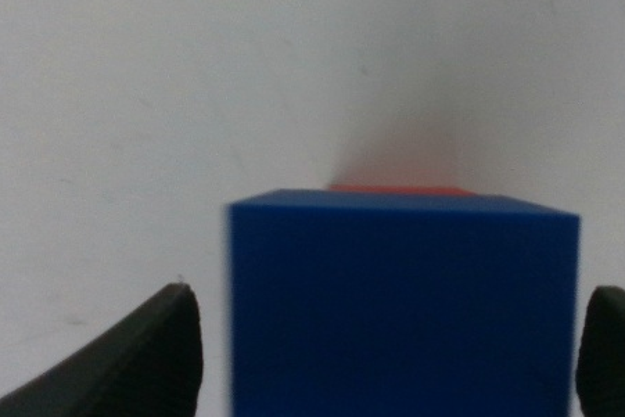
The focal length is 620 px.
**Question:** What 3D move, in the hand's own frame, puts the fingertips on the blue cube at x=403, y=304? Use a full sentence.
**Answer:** Relative to the gripper's fingertips, the blue cube at x=403, y=304 is positioned 0.4 centimetres to the right, 0.8 centimetres up and 0.1 centimetres forward.

